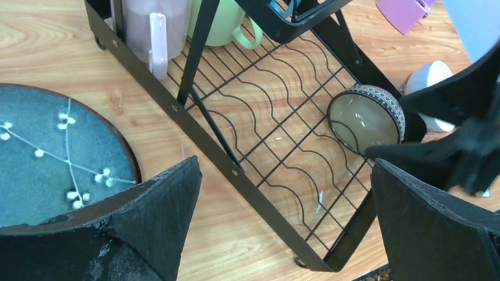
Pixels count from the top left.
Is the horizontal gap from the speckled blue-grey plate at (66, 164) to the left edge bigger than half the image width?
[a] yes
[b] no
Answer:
b
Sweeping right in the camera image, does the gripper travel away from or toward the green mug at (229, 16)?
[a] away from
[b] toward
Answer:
a
